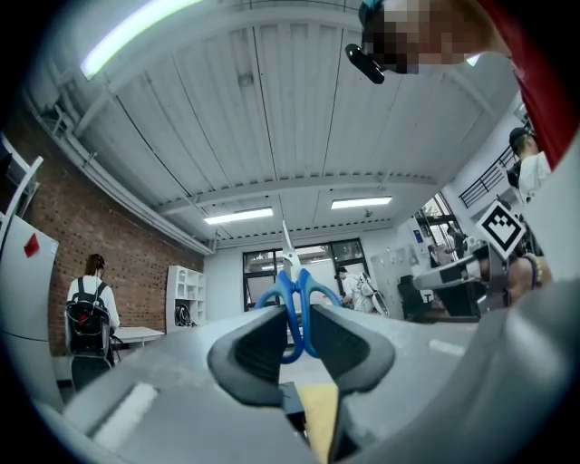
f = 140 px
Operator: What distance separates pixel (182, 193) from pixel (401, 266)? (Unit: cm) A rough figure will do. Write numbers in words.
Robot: four hundred fifty-three centimetres
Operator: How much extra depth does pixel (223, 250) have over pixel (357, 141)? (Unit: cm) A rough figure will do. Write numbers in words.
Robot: two hundred ten centimetres
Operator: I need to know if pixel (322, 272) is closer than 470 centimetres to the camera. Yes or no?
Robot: yes
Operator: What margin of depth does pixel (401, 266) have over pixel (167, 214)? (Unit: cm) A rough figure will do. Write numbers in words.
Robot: ninety centimetres
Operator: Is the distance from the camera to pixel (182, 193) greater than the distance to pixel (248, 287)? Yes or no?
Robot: no
